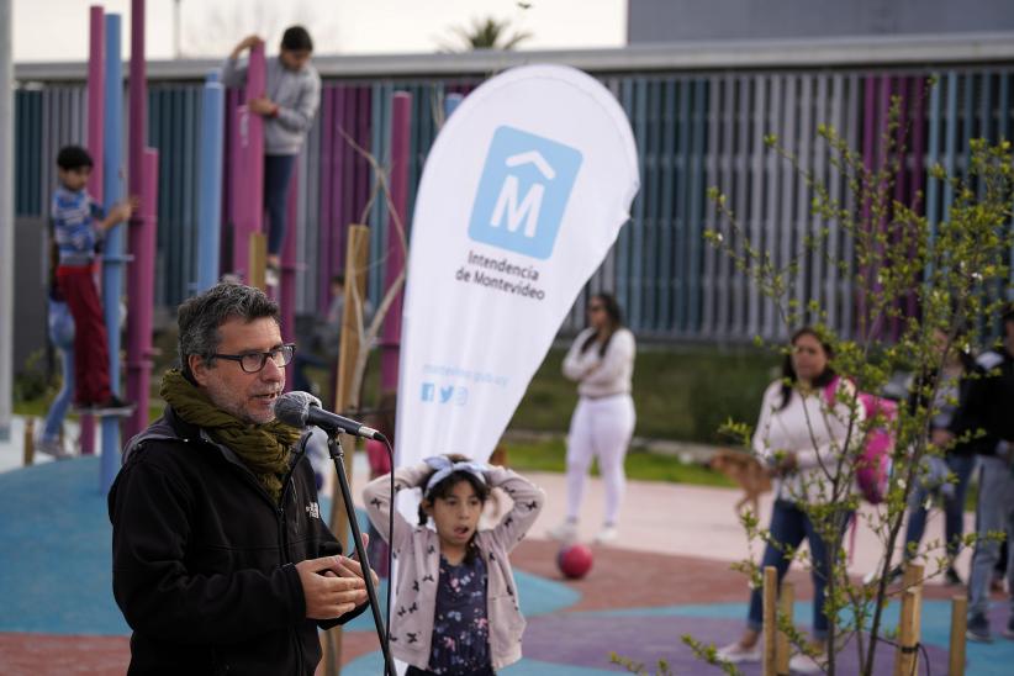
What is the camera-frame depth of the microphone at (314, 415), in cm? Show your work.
Edges: (274, 416), (380, 433)
Physical size across the line of sight ~ 23.6 cm
Apparent size = sqrt((380 - 274)**2 + (433 - 416)**2) = 107 px
Focal length ~ 1530 px
Depth = focal length * physical size / apparent size = 1530 * 23.6 / 107 = 337.5 cm
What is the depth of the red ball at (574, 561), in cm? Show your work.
Edges: (556, 561), (593, 561)
Physical size across the line of sight ~ 25.4 cm
Apparent size = 593 - 556 = 37 px
Depth = focal length * physical size / apparent size = 1530 * 25.4 / 37 = 1050.3 cm
